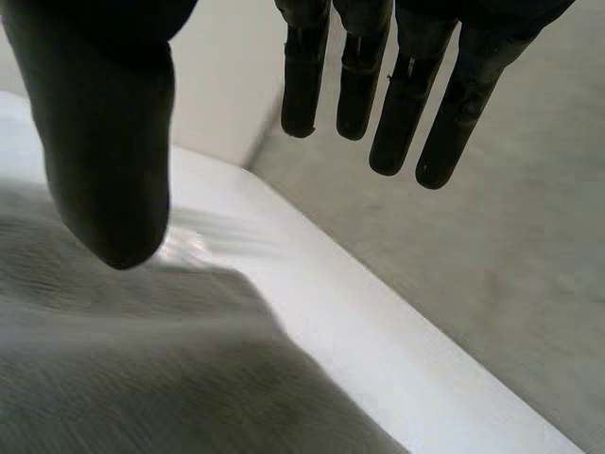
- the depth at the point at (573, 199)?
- It's roughly 50.3 centimeters from the lens.
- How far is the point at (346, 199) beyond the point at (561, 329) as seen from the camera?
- 24.2 centimeters.
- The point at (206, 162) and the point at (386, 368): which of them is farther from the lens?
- The point at (206, 162), I'd say.
